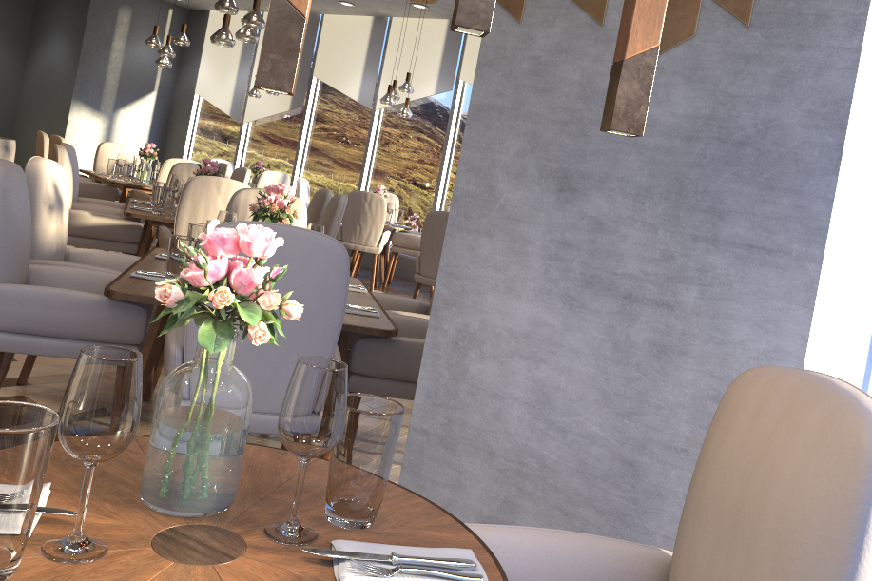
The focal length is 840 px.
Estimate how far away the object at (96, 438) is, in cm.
102.8
